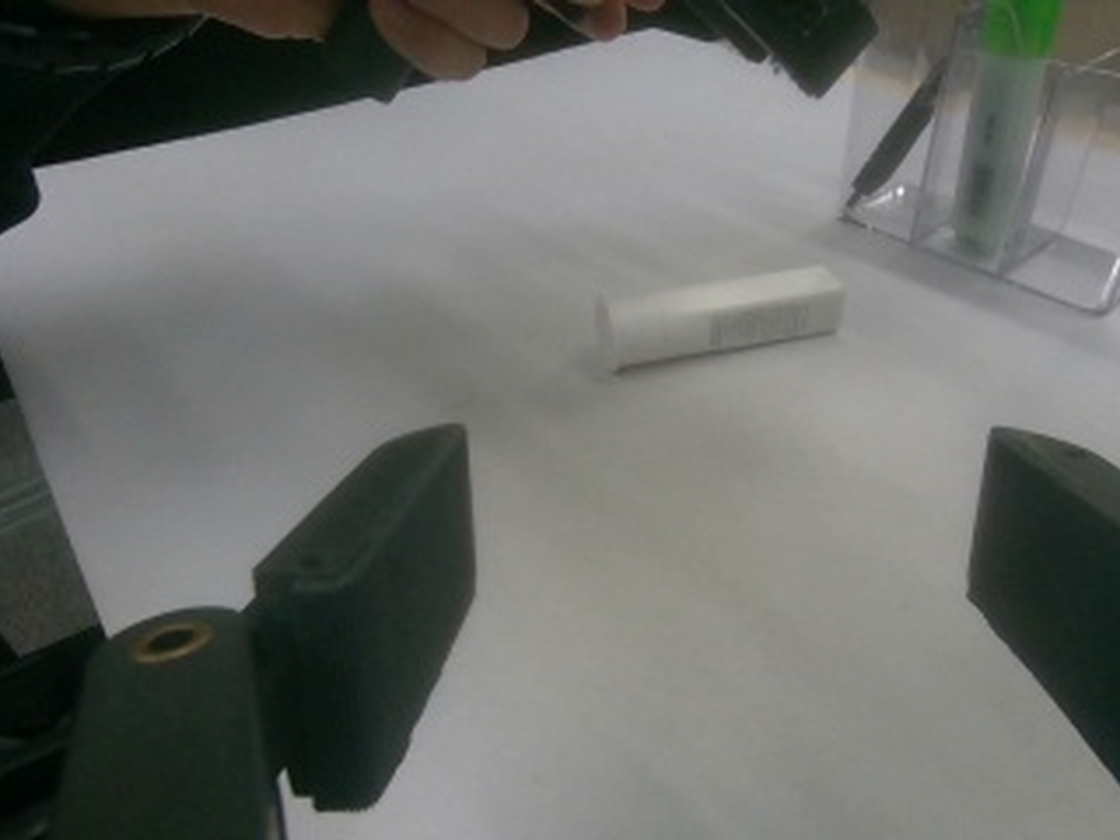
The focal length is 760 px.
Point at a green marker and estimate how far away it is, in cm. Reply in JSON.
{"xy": [981, 183], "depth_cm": 30.0}
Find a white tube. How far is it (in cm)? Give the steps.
Position in the image: (771, 306)
Edges: (599, 335), (841, 299)
Size in the image = √((841 − 599)² + (335 − 299)²) = 245 px
True size ≈ 9.0 cm
Depth = focal length × true size / size in the image = 760 × 9.0 / 245 = 27.9 cm
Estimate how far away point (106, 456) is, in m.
0.241
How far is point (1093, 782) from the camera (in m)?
0.157
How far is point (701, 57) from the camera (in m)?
0.571
